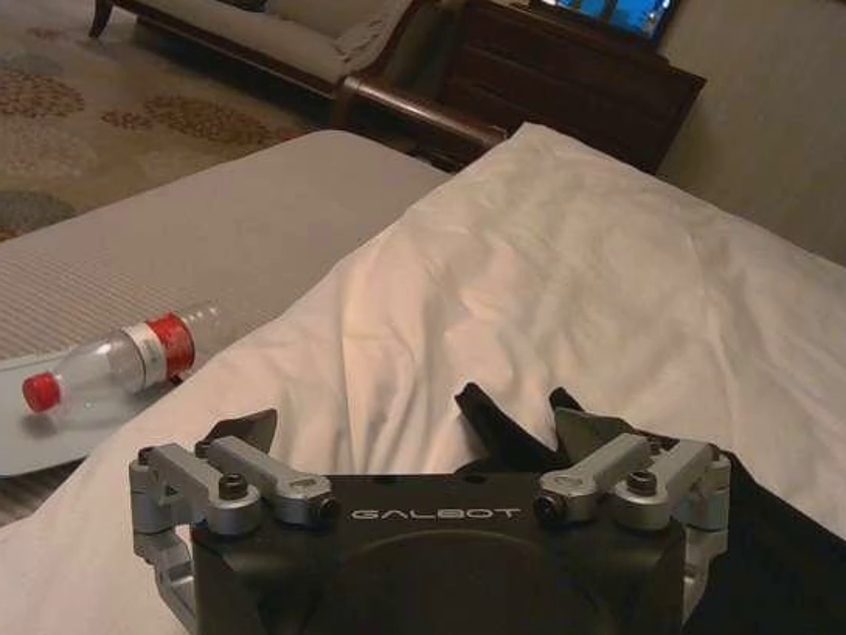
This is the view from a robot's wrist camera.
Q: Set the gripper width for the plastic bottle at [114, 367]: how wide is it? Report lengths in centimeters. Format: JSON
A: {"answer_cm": 6.1}
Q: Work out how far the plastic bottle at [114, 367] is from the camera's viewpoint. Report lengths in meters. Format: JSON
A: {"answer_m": 0.571}
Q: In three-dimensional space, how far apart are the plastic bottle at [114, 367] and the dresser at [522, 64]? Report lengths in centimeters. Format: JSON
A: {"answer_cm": 260.0}
